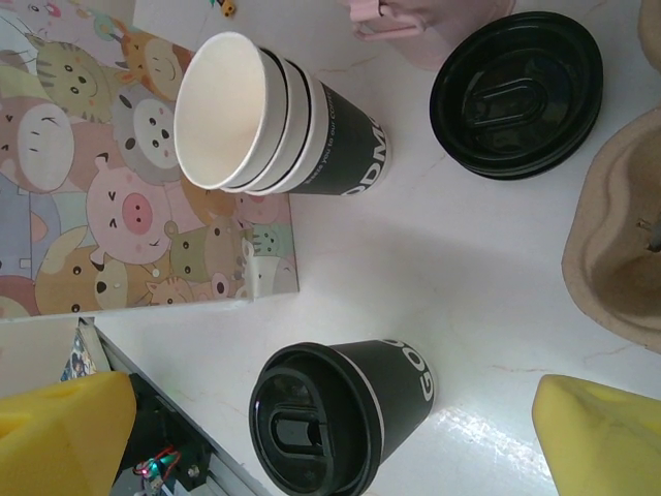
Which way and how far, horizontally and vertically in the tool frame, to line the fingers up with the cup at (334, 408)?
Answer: Right by 1 mm and down by 90 mm.
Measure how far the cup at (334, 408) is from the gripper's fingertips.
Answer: Approximately 117 mm.
